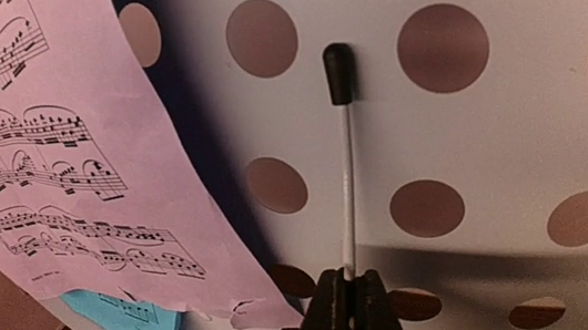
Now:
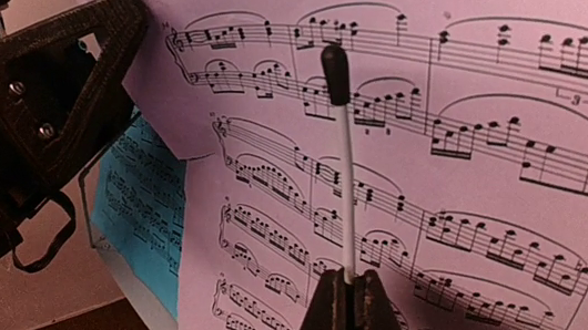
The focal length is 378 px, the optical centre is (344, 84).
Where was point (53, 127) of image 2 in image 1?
out of view
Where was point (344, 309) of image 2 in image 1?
on the gripper
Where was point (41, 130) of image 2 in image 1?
out of view
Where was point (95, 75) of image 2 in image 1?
out of view
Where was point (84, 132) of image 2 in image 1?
out of view
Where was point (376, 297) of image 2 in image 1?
on the gripper
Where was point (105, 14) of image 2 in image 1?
out of view
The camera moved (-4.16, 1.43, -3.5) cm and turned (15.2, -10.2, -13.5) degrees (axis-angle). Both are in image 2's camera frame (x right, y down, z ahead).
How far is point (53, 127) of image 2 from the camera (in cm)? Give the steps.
Same point in image 1: out of view, so can't triangulate
Depth ≈ 11.5 cm
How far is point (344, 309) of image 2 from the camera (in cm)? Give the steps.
Same point in image 1: it moves with the camera, so can't triangulate
Depth ≈ 7.2 cm
